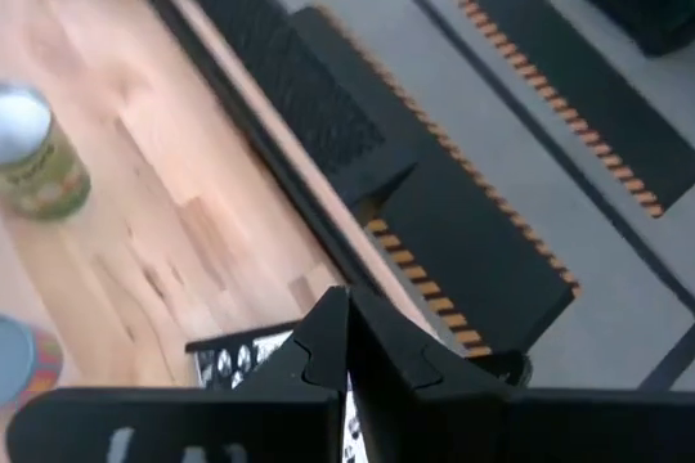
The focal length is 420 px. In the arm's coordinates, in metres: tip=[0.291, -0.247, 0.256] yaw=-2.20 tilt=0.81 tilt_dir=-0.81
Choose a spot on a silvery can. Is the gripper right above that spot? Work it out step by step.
Silvery can: at (1, 130)
Spot straight below the gripper: (259, 388)
Gap right in the image ≈ -0.195 m
Gap up in the image ≈ 0.154 m
Image right, in the arm's axes = (cos(yaw), sin(yaw)) = (cos(-2.20), sin(-2.20)) = (-0.589, -0.808)
Image up, in the arm's axes = (-sin(yaw), cos(yaw)) = (0.808, -0.589)
Move = gap right × image right + gap up × image up = -0.195 × (-0.589, -0.808) + 0.154 × (0.808, -0.589) = (0.239, 0.067) m
Goal = tip + move = (0.291, -0.247) + (0.239, 0.067) = (0.530, -0.180) m
Length of the move = √(0.239² + 0.067²) = 0.248 m
Lined up (within 0.02 m)? 0.248 ≥ 0.02, so no
